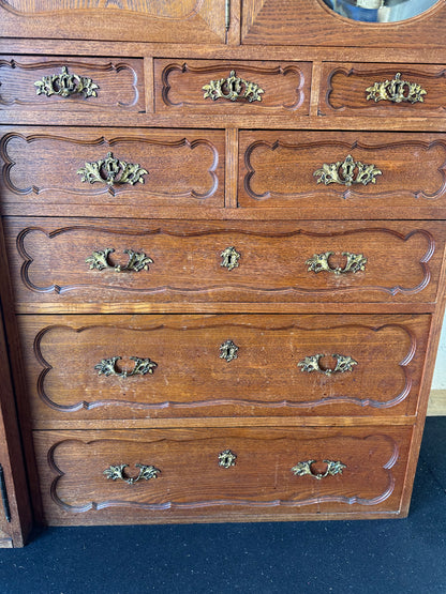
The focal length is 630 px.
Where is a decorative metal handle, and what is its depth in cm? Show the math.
Pixel: (347, 172)
Edge pixels: (313, 173), (382, 172)
Apparent size = sqrt((382 - 313)**2 + (173 - 172)**2) = 69 px
Actual size ~ 11.4 cm
Distance = focal length * actual size / apparent size = 630 * 11.4 / 69 = 104.1 cm
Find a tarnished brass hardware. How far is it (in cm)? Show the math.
Pixel: (112, 171)
Edge pixels: (77, 171), (147, 172)
Apparent size = sqrt((147 - 77)**2 + (172 - 171)**2) = 70 px
Actual size ~ 11.3 cm
Distance = focal length * actual size / apparent size = 630 * 11.3 / 70 = 101.7 cm
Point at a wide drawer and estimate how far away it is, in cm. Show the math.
Pixel: (221, 366)
Edge pixels: (25, 369), (424, 360)
Apparent size = sqrt((424 - 25)**2 + (369 - 360)**2) = 399 px
Actual size ~ 71.3 cm
Distance = focal length * actual size / apparent size = 630 * 71.3 / 399 = 112.6 cm
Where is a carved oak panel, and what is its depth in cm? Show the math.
Pixel: (203, 260)
Edge pixels: (10, 263), (441, 257)
Apparent size = sqrt((441 - 10)**2 + (263 - 257)**2) = 431 px
Actual size ~ 73.6 cm
Distance = focal length * actual size / apparent size = 630 * 73.6 / 431 = 107.6 cm
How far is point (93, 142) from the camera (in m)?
1.018
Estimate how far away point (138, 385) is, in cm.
113.0
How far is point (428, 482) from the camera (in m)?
1.338
